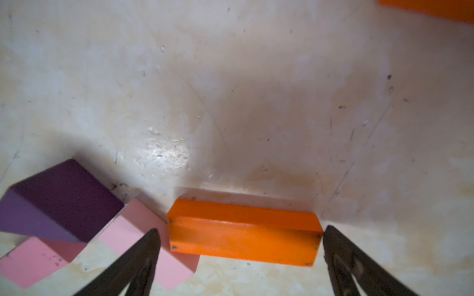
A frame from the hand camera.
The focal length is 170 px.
1. In the camera image, does the pink block near (169, 269) fail to be on the gripper's right?
yes
2. Suppose the purple triangle near (58, 200) gets flicked horizontally so it leaves the picture as soon as possible. Does it go left or right?
left
3. Were the wrist camera rolled upside down about its lens axis, would the pink block near (169, 269) show up to the right or left of the purple triangle near (58, 200)?
left
